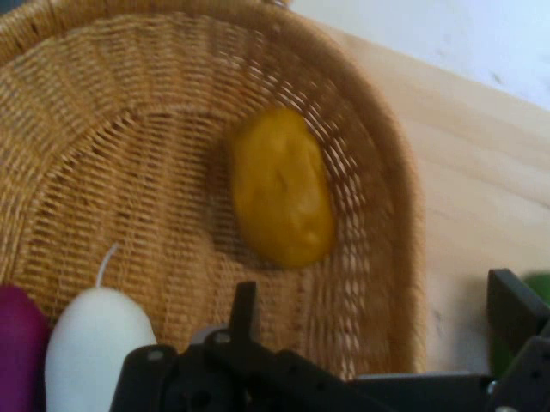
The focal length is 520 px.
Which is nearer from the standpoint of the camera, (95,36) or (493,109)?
(95,36)

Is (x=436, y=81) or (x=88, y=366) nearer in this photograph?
(x=88, y=366)

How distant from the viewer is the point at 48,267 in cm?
30.3

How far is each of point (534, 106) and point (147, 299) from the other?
0.29 metres

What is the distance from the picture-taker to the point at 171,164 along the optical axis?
1.078 feet

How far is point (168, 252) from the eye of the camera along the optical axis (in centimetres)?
31.3

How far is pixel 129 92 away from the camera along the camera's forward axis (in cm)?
33.2

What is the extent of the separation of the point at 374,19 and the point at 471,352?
23.5cm

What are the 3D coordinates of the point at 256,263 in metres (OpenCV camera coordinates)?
(-0.012, 0.036, 0.315)

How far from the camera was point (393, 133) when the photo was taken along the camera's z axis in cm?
27.4

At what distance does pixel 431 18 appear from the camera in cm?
37.9

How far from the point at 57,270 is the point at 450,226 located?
0.24 meters

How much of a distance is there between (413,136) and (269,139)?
0.12m

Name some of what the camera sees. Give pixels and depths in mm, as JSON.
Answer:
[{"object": "potato", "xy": [283, 184], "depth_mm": 276}, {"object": "radish", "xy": [95, 344], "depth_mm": 247}, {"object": "magenta vegetable", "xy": [17, 344], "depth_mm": 248}, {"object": "basket wall", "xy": [378, 172], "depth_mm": 292}]

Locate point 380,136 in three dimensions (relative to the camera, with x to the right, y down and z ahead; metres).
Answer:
(0.057, -0.038, 0.284)

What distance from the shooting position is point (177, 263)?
1.022 ft

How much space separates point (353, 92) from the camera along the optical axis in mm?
290

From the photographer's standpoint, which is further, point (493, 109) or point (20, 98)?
point (493, 109)
